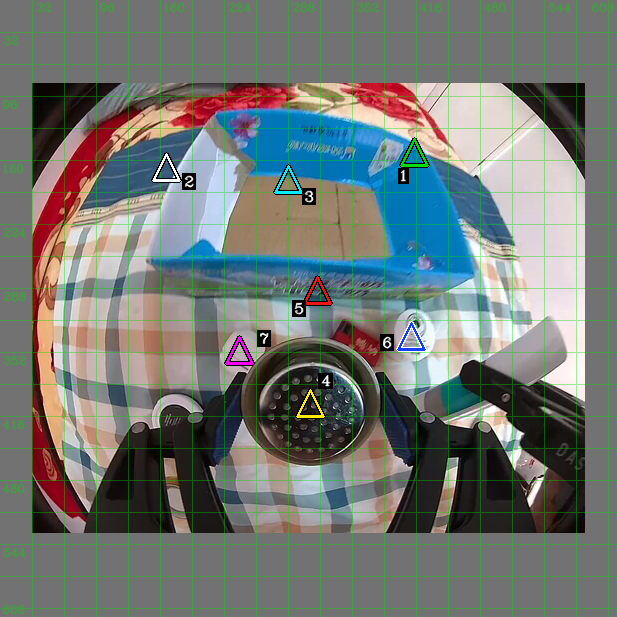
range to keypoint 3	29 cm
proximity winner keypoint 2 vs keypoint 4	keypoint 4
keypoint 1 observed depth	24 cm
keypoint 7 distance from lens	23 cm
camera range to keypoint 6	25 cm
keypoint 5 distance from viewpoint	23 cm
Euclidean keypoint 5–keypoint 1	30 cm
